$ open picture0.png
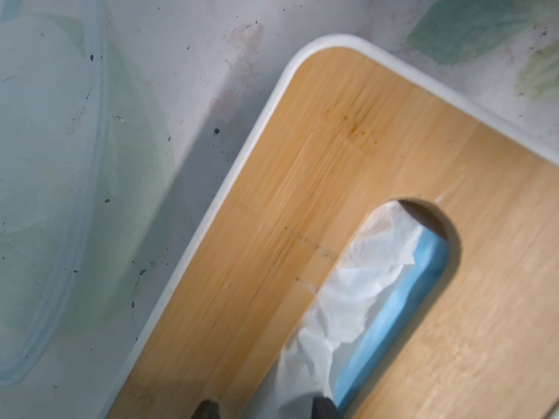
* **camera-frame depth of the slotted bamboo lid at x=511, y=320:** 8.8 centimetres.
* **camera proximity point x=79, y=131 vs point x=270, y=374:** Point x=270, y=374.
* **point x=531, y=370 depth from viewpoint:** 8.6 centimetres.
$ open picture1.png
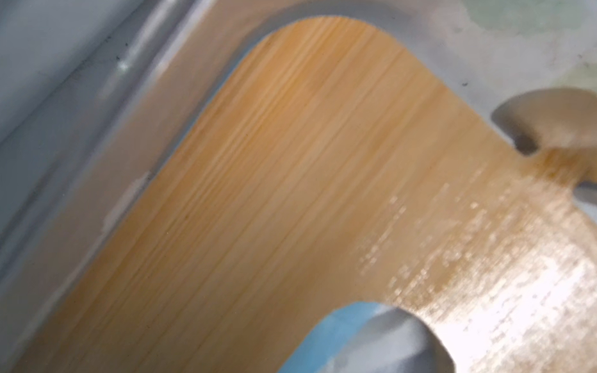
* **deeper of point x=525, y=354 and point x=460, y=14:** Point x=460, y=14.
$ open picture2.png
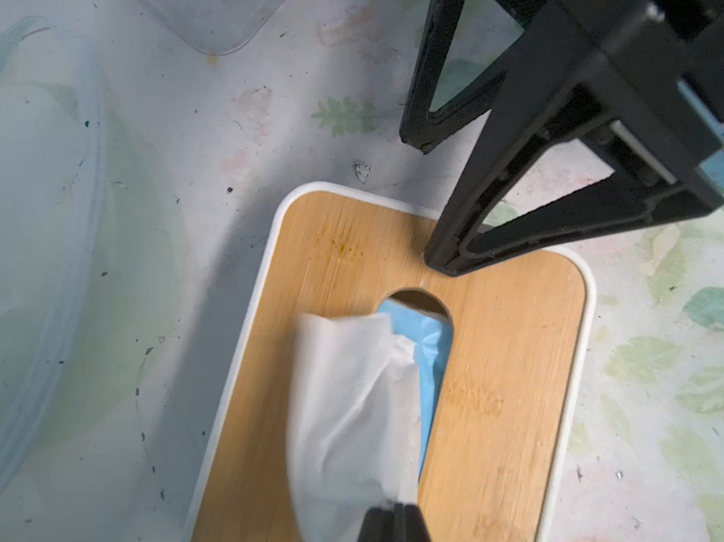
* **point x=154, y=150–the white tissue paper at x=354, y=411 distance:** 19.2 centimetres.
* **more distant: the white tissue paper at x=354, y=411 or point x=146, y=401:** Point x=146, y=401.
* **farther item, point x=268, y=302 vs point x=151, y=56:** Point x=151, y=56.
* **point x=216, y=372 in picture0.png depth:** 9.4 centimetres.
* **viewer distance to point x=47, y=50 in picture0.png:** 18.6 centimetres.
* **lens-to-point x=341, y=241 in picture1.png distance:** 9.4 centimetres.
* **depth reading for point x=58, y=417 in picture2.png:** 23.6 centimetres.
